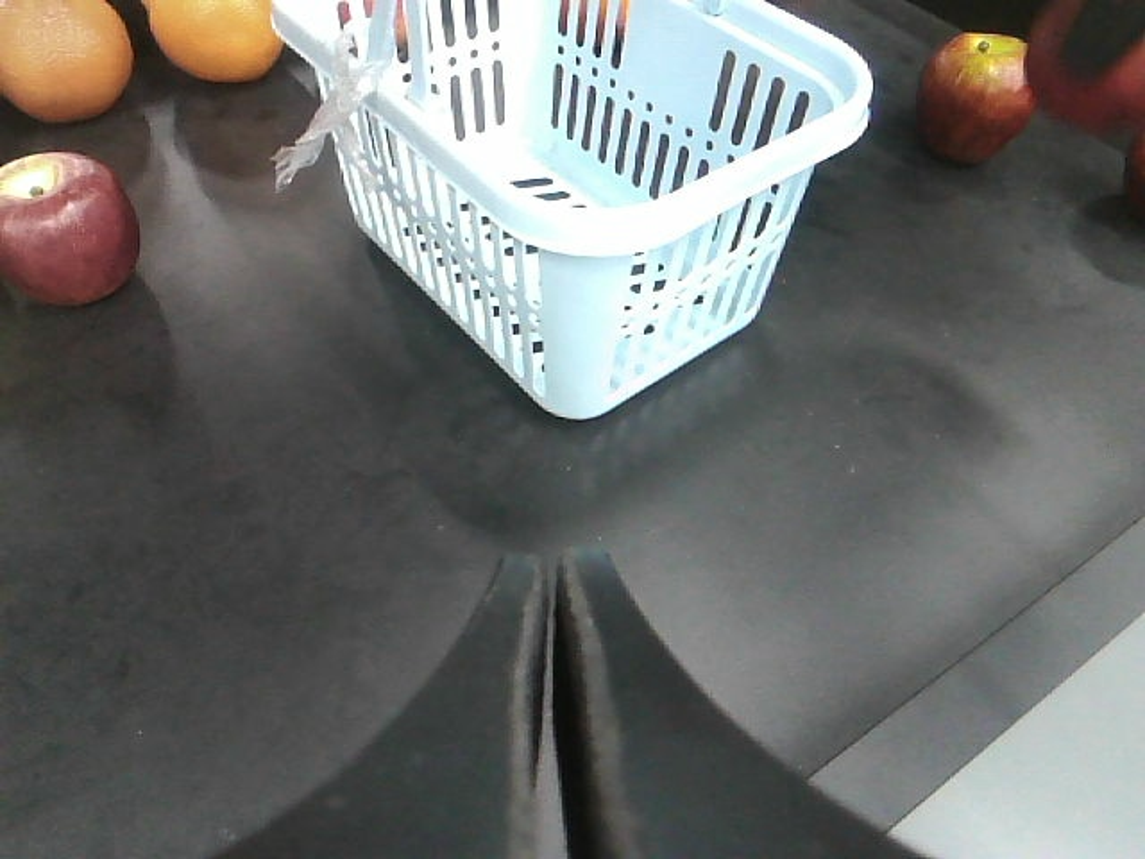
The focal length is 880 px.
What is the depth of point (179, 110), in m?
0.645
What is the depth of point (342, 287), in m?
0.522
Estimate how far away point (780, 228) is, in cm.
42.7
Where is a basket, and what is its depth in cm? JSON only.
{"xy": [582, 170], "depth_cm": 58.4}
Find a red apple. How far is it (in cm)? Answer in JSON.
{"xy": [68, 224], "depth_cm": 46.7}
